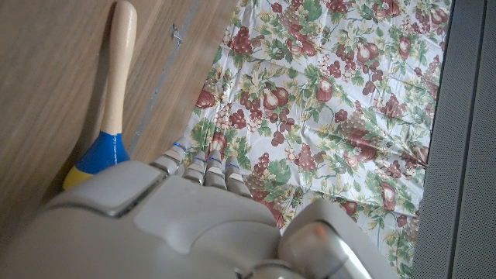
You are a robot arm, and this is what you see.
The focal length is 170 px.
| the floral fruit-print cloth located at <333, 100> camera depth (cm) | 58.5 |
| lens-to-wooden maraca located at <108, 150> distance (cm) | 14.9 |
